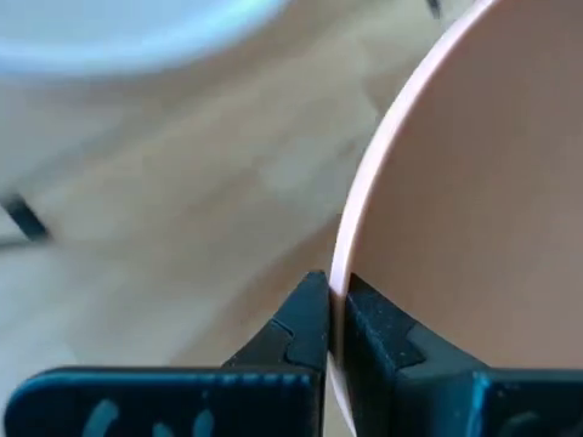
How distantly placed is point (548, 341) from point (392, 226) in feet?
0.28

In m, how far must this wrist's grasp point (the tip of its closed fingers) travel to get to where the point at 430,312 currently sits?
0.04

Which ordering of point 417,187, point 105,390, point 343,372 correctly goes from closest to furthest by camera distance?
point 105,390
point 343,372
point 417,187

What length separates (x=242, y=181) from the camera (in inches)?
11.77

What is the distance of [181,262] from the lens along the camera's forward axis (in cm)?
28.0

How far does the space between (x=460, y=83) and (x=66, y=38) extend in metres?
0.26

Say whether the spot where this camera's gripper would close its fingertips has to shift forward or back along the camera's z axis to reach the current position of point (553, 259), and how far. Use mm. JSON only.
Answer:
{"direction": "forward", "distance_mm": 28}

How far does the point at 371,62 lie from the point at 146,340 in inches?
11.40

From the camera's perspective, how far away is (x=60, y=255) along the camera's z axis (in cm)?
25.4

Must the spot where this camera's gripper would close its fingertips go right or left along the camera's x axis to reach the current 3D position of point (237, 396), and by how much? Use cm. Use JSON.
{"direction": "left", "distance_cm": 1.8}

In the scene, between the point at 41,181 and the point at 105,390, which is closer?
the point at 105,390

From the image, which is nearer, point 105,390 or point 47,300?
point 105,390

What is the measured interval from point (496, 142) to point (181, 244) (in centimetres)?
21.9

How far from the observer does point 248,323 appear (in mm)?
294

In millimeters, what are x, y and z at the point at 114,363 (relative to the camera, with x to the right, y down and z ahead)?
(-117, 96, 261)

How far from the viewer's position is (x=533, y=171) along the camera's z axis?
0.13 metres

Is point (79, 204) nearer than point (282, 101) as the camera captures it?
Yes

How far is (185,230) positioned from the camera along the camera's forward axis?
0.28m

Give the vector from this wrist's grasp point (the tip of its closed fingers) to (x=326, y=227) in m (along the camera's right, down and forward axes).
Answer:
(0.016, -0.013, 0.212)

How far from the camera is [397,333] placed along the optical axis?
2.74 inches

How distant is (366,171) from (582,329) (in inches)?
4.64

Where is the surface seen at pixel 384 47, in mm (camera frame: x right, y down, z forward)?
(84, -154, 353)

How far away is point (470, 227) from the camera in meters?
0.12

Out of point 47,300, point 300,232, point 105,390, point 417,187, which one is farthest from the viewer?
point 300,232

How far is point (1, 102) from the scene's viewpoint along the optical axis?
247mm

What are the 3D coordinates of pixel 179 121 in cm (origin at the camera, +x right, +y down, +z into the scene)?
(-8.1, -6.9, 28.5)
